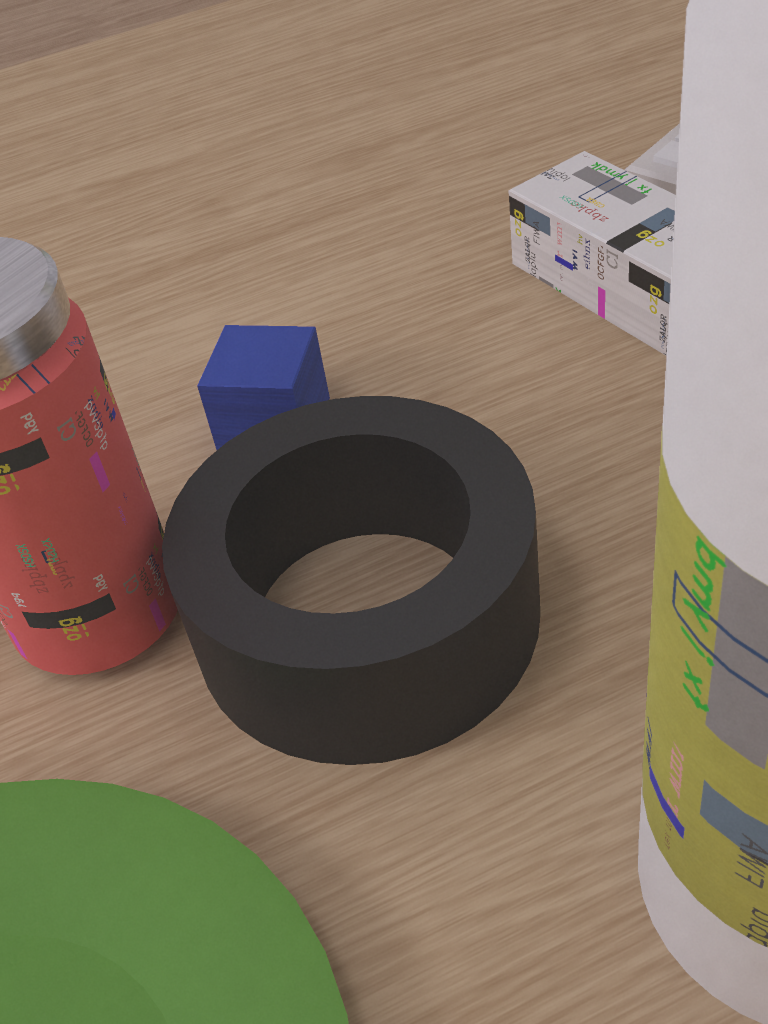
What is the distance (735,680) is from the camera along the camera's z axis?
0.213 meters

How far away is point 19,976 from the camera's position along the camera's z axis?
0.320 meters

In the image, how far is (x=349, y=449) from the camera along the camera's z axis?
1.299 feet

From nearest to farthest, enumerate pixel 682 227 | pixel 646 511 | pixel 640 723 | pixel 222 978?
1. pixel 682 227
2. pixel 222 978
3. pixel 640 723
4. pixel 646 511

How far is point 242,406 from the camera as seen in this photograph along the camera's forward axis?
0.442 meters

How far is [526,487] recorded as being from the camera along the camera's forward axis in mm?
364

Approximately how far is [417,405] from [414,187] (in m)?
0.228

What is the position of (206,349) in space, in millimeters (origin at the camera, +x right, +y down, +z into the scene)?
(-77, -70, 516)

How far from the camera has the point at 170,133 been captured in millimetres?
661

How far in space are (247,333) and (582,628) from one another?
17.4cm

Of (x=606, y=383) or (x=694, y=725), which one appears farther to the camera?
(x=606, y=383)

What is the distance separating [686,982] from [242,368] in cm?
25.8

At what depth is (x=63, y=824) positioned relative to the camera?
342 mm

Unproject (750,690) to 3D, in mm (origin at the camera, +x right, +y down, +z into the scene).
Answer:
(65, 32, 211)

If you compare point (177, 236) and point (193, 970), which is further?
point (177, 236)

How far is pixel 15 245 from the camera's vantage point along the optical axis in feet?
1.083

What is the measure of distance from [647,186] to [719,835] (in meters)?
0.319

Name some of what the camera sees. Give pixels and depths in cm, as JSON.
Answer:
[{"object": "block", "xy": [260, 376], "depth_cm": 43.8}]
